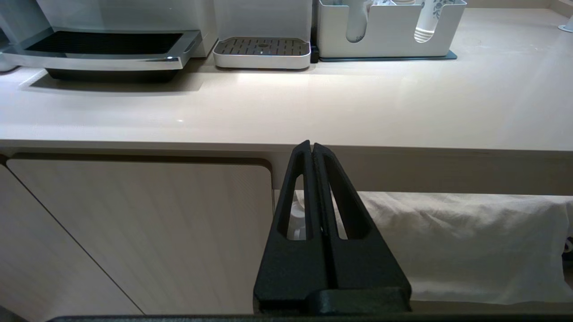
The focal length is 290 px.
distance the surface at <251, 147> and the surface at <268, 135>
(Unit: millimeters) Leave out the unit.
31

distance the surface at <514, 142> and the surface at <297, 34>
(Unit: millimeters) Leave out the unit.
431

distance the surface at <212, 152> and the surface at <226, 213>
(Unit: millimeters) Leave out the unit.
134

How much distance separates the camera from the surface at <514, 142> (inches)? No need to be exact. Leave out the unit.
16

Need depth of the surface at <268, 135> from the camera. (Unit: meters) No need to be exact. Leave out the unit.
0.41

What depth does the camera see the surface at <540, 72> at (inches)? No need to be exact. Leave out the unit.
22

